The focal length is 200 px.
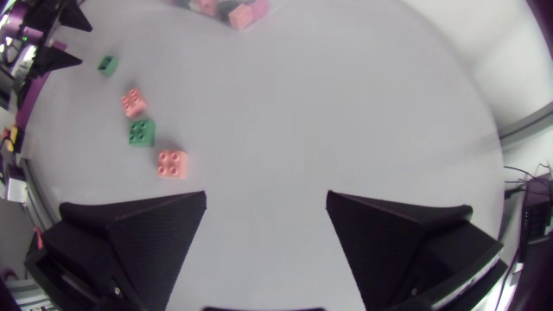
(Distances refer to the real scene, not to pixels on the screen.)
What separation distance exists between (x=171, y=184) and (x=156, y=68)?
184 mm

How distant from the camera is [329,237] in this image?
211 millimetres

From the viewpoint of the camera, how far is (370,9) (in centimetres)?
32.5

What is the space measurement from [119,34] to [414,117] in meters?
0.599

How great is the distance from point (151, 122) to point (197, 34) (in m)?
0.168

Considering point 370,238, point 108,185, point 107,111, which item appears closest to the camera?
point 370,238

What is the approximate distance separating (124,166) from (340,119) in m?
0.304

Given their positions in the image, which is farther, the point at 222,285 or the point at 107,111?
the point at 107,111

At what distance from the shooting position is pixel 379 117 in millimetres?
254

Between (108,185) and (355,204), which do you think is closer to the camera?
(355,204)

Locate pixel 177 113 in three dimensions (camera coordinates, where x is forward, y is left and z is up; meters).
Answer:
(0.241, 0.122, 0.043)

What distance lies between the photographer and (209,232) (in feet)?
0.676

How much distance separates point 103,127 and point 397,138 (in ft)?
1.501

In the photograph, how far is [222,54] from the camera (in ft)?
0.875

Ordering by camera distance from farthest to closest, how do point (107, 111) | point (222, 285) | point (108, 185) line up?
point (107, 111), point (108, 185), point (222, 285)

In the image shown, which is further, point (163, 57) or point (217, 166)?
point (163, 57)

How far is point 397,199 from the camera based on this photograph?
0.225 metres

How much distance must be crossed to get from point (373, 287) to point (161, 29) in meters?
0.431

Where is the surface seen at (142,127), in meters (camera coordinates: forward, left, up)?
(0.211, 0.159, 0.023)

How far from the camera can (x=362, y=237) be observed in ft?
0.216

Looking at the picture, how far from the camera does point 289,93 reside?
25.4cm

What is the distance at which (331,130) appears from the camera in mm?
244

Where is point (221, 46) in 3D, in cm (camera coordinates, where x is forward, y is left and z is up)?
(27.1, 7.3, 15.4)
